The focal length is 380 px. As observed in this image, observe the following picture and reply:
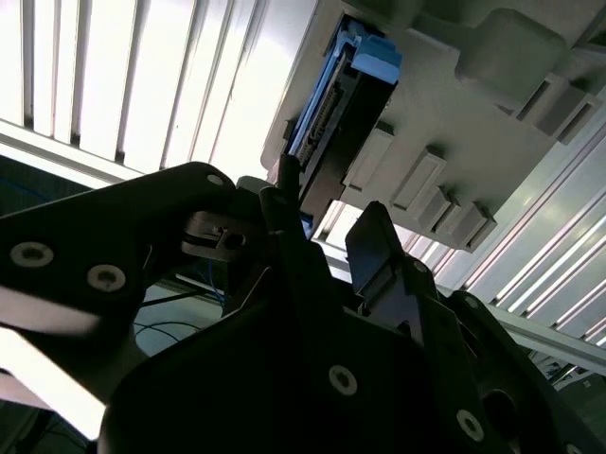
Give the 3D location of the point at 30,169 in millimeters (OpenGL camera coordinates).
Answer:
(-959, 196, -1309)

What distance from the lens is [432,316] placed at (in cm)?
9.4

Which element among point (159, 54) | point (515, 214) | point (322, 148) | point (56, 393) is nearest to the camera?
point (56, 393)

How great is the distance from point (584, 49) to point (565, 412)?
0.256 meters

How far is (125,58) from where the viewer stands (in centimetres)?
28.7

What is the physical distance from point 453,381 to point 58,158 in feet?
1.241

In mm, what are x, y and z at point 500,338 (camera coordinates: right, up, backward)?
(58, -33, -108)

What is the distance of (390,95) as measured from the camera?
0.453 ft

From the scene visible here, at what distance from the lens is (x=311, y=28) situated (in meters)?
0.266

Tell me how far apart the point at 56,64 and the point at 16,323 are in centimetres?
30.7

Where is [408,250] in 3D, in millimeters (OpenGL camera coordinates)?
(104, -24, -365)

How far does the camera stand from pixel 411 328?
9.5 cm

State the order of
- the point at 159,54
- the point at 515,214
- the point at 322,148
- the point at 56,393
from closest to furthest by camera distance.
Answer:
the point at 56,393
the point at 322,148
the point at 159,54
the point at 515,214

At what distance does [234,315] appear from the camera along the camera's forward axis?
0.261 ft

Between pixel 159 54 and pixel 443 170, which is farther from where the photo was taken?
pixel 443 170

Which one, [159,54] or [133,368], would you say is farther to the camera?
[159,54]

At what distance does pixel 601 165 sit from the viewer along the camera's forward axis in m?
0.303

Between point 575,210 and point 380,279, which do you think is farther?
point 575,210

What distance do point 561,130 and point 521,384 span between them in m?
0.235

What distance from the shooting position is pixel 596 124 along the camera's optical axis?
286 millimetres

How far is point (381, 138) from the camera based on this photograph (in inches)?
11.34
